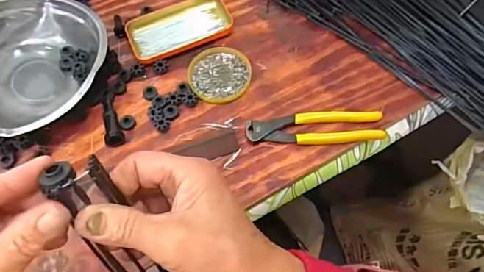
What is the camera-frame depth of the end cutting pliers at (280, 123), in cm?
49.7
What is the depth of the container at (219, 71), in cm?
55.8
